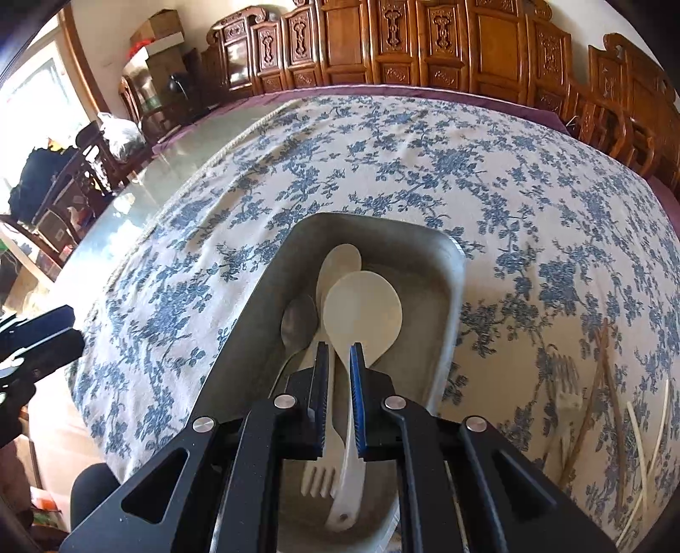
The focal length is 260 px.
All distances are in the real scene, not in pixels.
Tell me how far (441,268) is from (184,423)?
237 mm

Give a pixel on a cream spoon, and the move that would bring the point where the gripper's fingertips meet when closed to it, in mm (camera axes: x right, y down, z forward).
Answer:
(340, 262), offset (1, -55, 70)

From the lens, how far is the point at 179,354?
0.203m

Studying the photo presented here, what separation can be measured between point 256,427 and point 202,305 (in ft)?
0.655

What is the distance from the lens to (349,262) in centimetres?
19.9

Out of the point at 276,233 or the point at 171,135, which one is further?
the point at 171,135

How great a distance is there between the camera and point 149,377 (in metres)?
0.194

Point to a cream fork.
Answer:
(328, 452)

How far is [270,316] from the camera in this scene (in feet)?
0.583

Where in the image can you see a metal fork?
(565,383)

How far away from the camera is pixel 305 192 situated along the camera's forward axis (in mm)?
299

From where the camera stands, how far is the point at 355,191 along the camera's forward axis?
11.17 inches

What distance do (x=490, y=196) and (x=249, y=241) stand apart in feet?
0.890

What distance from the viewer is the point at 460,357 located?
166mm

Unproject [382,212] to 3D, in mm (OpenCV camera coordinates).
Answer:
(45, -75, 256)

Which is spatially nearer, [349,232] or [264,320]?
[264,320]

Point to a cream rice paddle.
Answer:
[364,317]

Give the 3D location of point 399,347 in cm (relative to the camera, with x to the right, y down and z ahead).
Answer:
(4.3, 4.2, 17.7)

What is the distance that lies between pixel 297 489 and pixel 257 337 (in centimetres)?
10.8

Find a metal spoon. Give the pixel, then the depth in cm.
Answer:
(298, 326), 19.2 cm

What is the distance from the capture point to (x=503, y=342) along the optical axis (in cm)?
16.4

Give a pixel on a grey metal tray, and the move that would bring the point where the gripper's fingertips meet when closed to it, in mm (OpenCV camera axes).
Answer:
(451, 272), offset (77, -46, 40)
